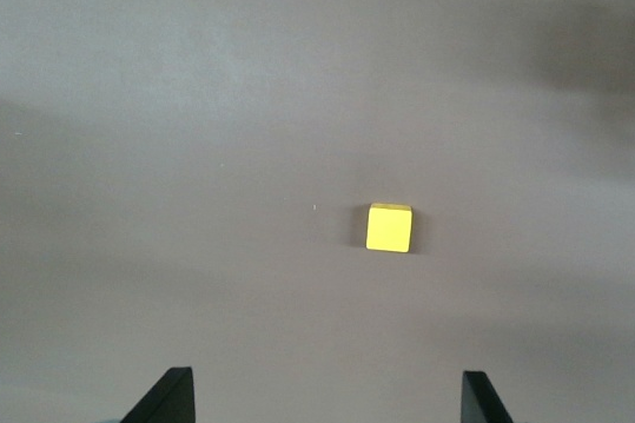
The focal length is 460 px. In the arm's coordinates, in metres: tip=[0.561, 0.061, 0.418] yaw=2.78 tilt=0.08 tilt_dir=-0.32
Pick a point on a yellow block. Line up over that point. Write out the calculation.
Yellow block: pixel (389, 220)
Where the gripper would land: (376, 228)
Error right in the picture: about 0.015 m
Error up in the picture: about 0.009 m
Picture right, in the arm's axes = (cos(yaw), sin(yaw)) = (cos(2.78), sin(2.78)) = (-0.935, 0.354)
Picture up, in the arm's axes = (-sin(yaw), cos(yaw)) = (-0.354, -0.935)
Move = error right * picture right + error up * picture up = 0.015 * (-0.935, 0.354) + 0.009 * (-0.354, -0.935) = (-0.017, -0.003) m
Target = tip + move = (0.561, 0.061) + (-0.017, -0.003) = (0.544, 0.058) m
Length of the move = sqrt((-0.017)^2 + (-0.003)^2) = 0.017 m
Already lined up (within 0.02 m)? 0.017 < 0.02, so yes
